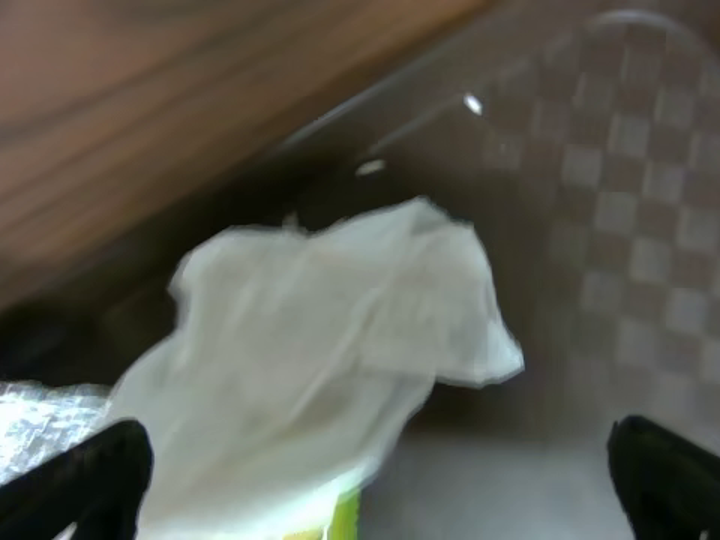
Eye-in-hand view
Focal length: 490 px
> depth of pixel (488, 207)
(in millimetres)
Relative to the camera, pixel (488, 207) sits at a depth of 150 mm.
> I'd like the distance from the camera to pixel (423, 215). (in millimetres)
The distance from the camera to pixel (423, 215) is 142 mm.
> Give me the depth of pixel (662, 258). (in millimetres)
The z-distance from the camera to pixel (662, 258) is 141 mm.
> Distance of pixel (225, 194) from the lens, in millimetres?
Along the camera's viewing axis, pixel (225, 194) is 160 mm out.
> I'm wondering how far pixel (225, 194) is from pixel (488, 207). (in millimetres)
From pixel (488, 207) to pixel (225, 194) it is 84 mm.
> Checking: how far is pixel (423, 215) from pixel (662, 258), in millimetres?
The segment joining pixel (423, 215) and pixel (662, 258) has a length of 73 mm.
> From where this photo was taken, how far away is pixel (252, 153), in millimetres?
From where the picture was taken, pixel (252, 153) is about 162 mm away.
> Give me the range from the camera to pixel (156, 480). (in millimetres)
The range from the camera to pixel (156, 480) is 121 mm.
